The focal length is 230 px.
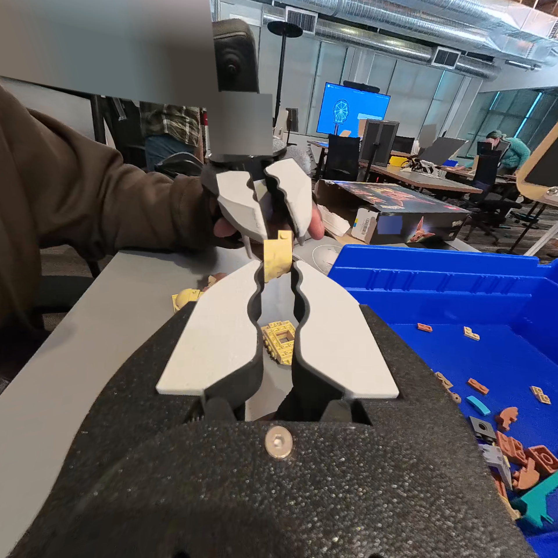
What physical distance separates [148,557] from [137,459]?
1.5 centimetres

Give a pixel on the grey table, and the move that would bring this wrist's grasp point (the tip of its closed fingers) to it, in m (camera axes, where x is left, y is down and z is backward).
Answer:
[121, 286], offset (0.200, 0.019, -0.153)

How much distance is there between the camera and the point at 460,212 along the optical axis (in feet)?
1.790

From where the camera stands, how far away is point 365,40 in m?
4.941

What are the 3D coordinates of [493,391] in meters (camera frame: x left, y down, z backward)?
(-0.213, 0.112, -0.233)

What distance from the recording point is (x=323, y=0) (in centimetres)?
386.4

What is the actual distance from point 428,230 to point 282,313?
1.461 feet

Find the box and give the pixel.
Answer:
(407,211)

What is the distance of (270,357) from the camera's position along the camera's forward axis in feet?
0.779

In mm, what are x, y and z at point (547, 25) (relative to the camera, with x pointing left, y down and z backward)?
(-4437, -4187, -3866)

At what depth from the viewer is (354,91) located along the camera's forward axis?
4.814 m

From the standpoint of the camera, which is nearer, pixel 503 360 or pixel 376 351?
pixel 376 351

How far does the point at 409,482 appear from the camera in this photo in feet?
0.147

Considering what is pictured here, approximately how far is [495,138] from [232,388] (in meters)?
4.718

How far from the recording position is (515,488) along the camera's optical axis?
0.164m

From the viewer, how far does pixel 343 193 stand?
1.898 ft

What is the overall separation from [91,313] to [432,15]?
649.8cm

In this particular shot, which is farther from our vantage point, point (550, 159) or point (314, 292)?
point (550, 159)

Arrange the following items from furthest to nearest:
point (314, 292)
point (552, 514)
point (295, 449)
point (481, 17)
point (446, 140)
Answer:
point (481, 17)
point (446, 140)
point (552, 514)
point (314, 292)
point (295, 449)
